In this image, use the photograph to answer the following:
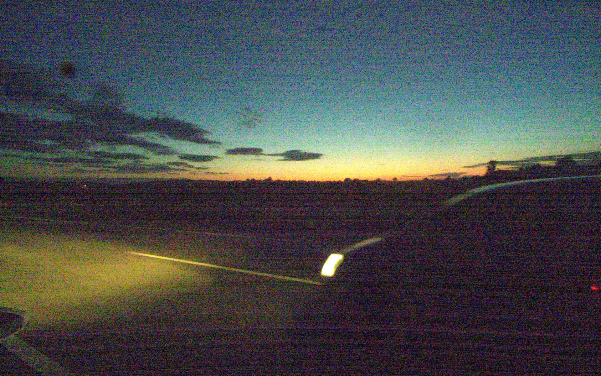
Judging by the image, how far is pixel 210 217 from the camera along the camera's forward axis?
60.4 feet

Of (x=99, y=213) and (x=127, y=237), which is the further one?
(x=99, y=213)

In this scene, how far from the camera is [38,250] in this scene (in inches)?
331

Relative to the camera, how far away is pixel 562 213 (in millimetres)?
2286

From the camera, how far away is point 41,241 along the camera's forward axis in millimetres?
10062

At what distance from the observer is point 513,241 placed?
2333mm

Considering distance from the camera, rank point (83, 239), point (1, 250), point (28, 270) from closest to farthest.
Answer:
point (28, 270) → point (1, 250) → point (83, 239)

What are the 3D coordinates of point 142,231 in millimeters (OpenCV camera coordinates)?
(-6626, 1504, 12830)

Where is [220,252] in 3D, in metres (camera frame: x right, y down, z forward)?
(-2.14, 1.49, 8.15)

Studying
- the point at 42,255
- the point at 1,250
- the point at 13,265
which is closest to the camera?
the point at 13,265

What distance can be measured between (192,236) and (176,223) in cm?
548

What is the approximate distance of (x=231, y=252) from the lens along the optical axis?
8.13 meters

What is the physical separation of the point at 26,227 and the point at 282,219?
12085 millimetres

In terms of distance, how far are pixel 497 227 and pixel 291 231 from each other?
10.5 m

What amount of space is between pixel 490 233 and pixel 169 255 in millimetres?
7136

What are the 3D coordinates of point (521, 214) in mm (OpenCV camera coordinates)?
(1779, 161, 2483)

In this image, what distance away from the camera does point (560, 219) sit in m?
2.33

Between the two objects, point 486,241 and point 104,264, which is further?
point 104,264

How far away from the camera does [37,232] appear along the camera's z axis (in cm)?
1251

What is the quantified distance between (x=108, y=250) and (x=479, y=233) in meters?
9.03

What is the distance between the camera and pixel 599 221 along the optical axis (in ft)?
8.72

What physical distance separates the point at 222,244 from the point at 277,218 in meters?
7.54

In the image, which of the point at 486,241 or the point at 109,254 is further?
the point at 109,254
